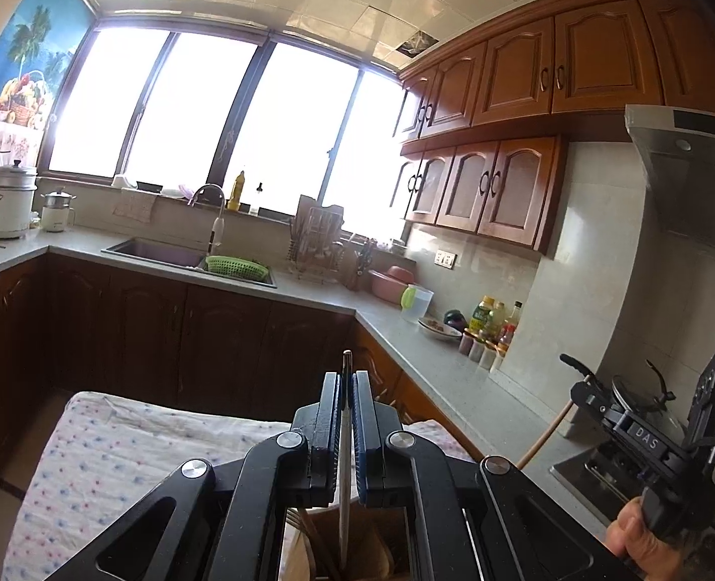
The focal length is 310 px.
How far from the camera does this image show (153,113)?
136.9 centimetres

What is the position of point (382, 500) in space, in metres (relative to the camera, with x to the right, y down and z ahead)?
(0.007, 0.051, 0.063)

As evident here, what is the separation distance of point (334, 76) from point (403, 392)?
6.292 feet

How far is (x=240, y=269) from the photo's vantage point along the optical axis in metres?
1.23

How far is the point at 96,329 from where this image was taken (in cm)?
95.0

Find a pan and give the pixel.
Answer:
(638, 399)

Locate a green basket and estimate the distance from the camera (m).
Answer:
(237,267), 1.224 m

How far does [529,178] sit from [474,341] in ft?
2.09

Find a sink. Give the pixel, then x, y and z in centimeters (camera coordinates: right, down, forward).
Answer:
(161, 251), at (-97.7, -20.6, 132.9)

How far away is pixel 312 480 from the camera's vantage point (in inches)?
2.53

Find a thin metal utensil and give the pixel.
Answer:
[343,474]

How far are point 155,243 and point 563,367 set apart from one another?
182.2 cm

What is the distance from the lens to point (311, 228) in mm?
1530

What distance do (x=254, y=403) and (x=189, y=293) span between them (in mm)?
581

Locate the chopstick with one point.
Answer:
(543,436)

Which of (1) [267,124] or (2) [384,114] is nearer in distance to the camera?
(1) [267,124]

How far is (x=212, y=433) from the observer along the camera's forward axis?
0.43 m

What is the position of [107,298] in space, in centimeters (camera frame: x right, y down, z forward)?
(-99.7, 2.2, 94.7)

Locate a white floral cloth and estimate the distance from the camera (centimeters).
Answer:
(106, 454), 28.3 centimeters

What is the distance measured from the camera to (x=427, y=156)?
1.54 meters

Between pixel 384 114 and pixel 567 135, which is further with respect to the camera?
pixel 384 114

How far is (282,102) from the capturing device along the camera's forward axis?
1641 mm

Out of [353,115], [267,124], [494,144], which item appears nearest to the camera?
[494,144]
